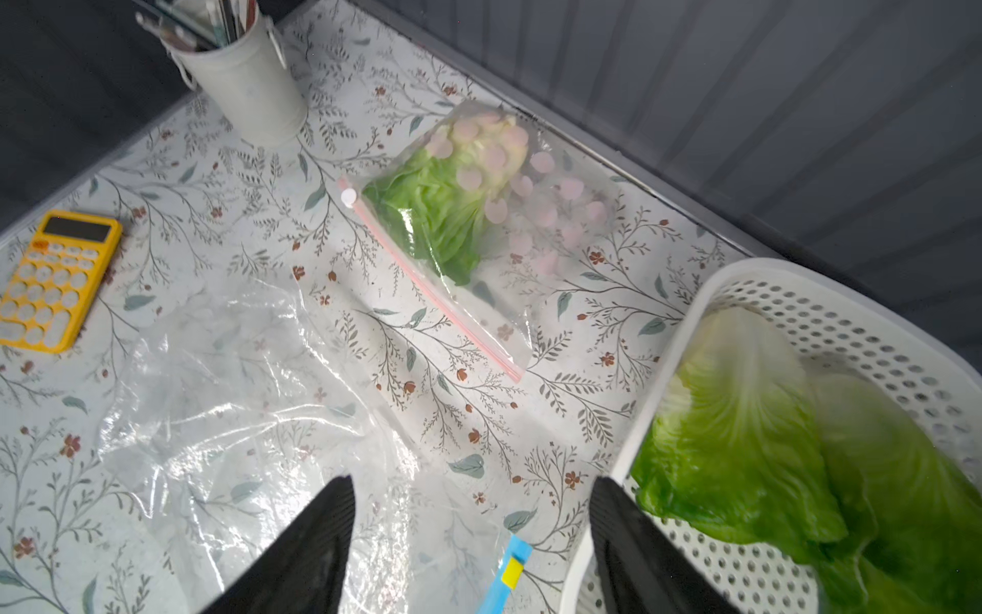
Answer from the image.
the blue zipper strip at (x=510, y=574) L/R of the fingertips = right
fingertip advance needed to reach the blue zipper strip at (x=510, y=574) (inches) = 2.3
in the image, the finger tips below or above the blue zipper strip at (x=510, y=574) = above
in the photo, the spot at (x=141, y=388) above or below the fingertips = above
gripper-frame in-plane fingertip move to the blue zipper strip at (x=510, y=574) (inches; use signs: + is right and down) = (0.8, 5.9)
